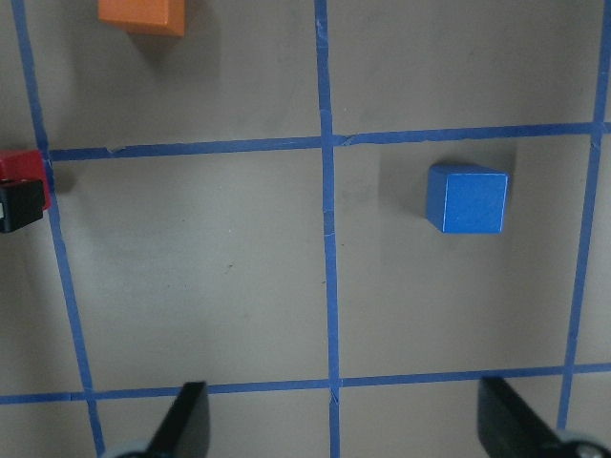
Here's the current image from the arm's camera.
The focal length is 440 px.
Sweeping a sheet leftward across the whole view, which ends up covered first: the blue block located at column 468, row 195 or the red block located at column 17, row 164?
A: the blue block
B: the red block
A
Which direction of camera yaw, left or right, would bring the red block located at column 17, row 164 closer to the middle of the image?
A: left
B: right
A
